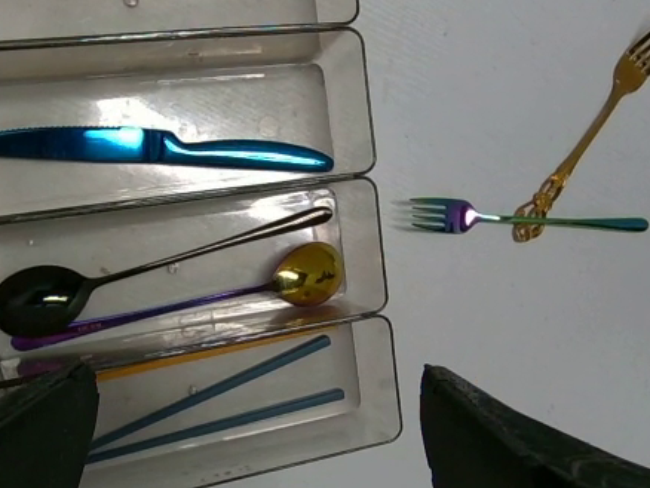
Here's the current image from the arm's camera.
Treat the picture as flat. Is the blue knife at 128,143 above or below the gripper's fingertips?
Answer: The blue knife at 128,143 appears above the gripper's fingertips in the picture.
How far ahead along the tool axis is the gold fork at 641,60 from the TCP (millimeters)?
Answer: 336 mm from the fingertips.
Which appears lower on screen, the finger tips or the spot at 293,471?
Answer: The spot at 293,471 is lower in the photo.
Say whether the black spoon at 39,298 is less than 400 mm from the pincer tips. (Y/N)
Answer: Y.
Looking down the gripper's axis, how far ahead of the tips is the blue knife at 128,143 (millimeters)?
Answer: That'd be 211 mm.
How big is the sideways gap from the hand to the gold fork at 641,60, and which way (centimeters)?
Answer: Best guess: 27.4 cm to the right.
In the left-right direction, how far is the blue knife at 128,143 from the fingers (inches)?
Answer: I'd say 3.3 in to the left.
